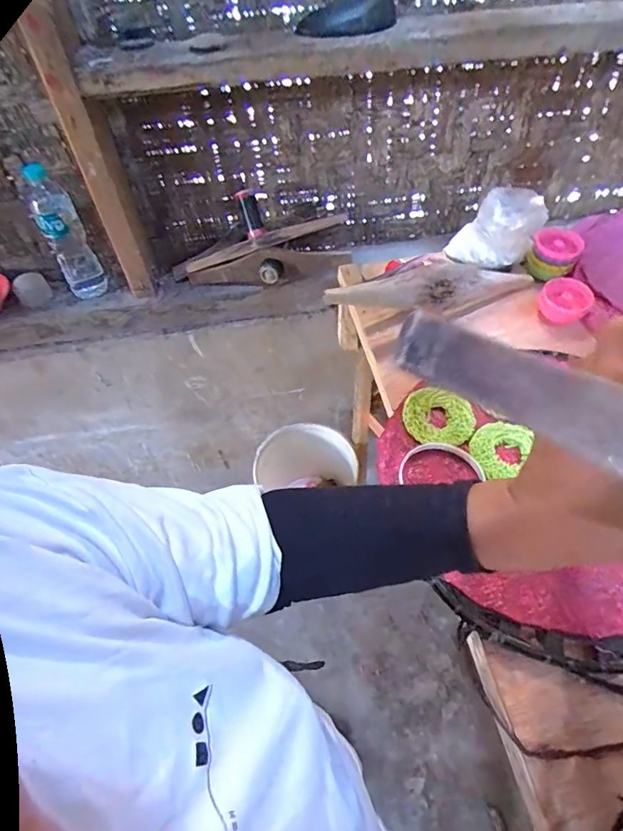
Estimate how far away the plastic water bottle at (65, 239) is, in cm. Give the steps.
Opposite edges: (28, 163), (95, 298)
Real size ≈ 27.3 cm
Apparent size = √((95 - 28)² + (298 - 163)²) = 151 px
Focal length ≈ 480 px
Distance from the camera = focal length × real size / apparent size = 480 × 27.3 / 151 = 86.8 cm
